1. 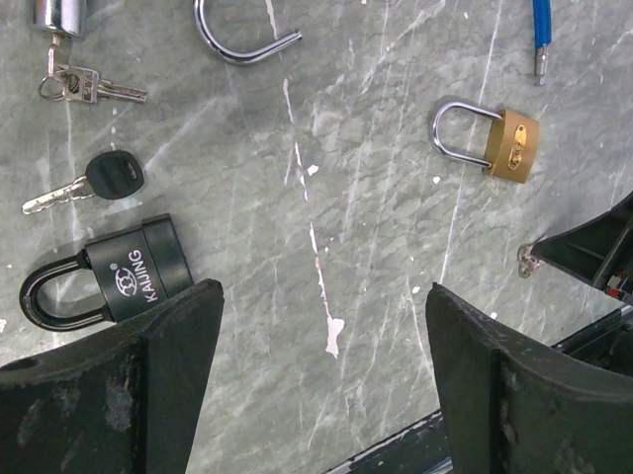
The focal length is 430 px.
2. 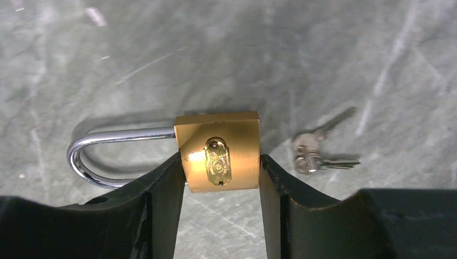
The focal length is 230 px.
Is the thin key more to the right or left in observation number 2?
right

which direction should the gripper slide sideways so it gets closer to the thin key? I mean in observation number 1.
left

